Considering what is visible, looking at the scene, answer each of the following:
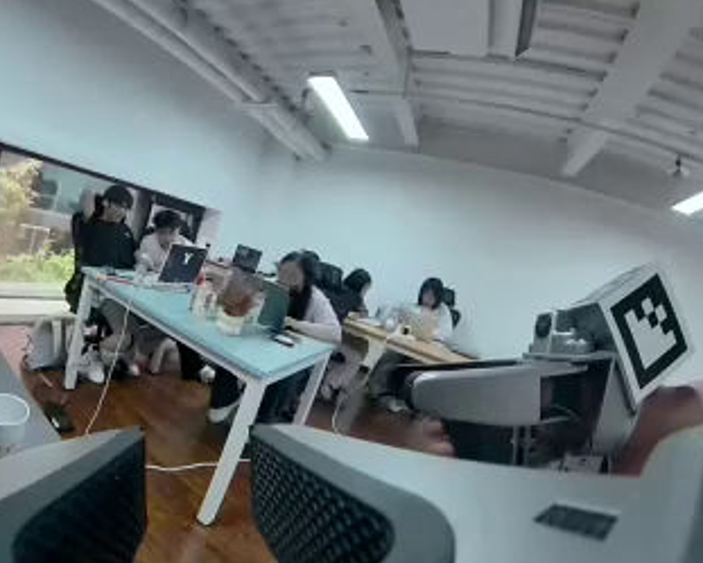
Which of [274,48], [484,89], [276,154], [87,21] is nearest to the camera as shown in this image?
[87,21]

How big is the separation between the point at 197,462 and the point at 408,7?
2.737 meters

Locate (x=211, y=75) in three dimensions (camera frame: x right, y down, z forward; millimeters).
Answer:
(-1015, -1708, 2350)

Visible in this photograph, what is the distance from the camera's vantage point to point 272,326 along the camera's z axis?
5.183 feet

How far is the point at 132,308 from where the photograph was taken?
50.23 inches

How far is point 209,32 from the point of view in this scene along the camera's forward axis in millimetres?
2041

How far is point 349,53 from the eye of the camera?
280.8 cm

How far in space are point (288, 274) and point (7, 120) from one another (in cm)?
210.6

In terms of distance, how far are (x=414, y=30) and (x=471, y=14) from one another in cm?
38.2

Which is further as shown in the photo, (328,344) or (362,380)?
(362,380)

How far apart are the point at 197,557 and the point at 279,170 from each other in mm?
4322

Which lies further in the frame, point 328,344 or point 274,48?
point 274,48

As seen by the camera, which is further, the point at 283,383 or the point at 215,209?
the point at 215,209

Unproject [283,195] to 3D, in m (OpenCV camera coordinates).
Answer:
(-0.859, -1.159, 4.497)

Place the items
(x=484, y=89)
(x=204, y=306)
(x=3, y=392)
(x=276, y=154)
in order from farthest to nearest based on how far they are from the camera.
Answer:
(x=276, y=154), (x=484, y=89), (x=204, y=306), (x=3, y=392)

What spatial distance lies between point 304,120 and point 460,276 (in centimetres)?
256.7

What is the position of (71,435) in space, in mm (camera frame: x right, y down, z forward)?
(-1204, 771, 1139)

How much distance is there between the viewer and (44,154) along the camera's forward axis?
1614 mm

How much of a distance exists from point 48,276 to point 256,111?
8.476ft

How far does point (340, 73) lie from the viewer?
316.8cm

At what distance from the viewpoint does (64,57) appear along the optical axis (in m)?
1.495

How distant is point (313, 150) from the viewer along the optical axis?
13.452 ft

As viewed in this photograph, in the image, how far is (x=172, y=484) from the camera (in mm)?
1249
